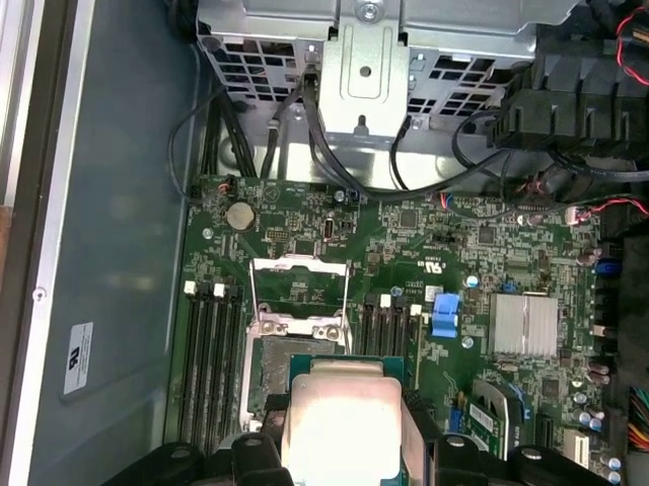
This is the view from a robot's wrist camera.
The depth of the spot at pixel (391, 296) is 11 inches.
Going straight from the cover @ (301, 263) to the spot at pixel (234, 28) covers 6 inches.
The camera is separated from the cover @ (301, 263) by 11 inches.
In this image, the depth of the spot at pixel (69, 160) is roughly 6 inches.
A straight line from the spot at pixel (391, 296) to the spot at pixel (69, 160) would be 8 inches long.
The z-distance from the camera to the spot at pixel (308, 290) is 12 inches.
